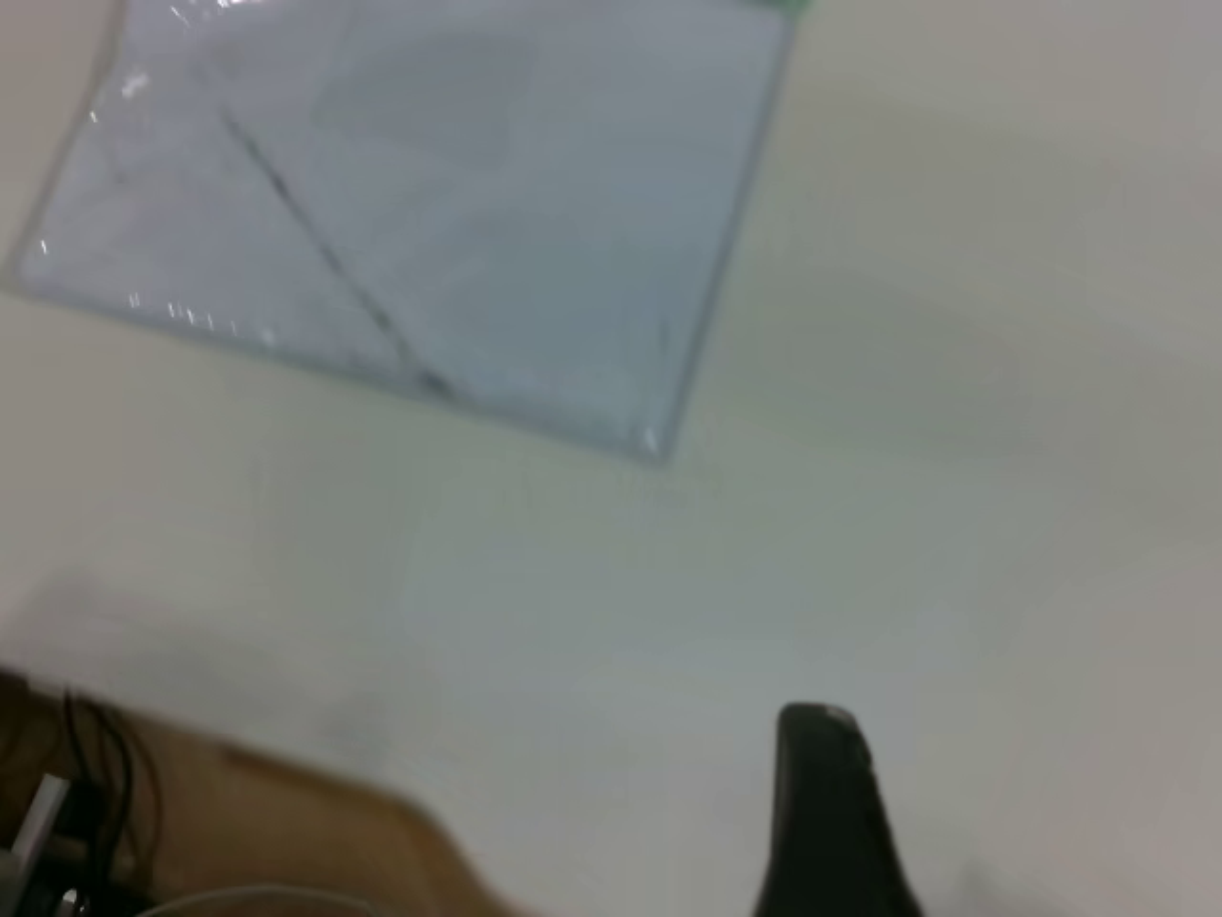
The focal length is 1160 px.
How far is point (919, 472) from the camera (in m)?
0.462
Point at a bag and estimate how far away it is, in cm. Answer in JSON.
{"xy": [440, 190], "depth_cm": 52.2}
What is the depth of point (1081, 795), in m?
0.423
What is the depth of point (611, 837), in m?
0.437
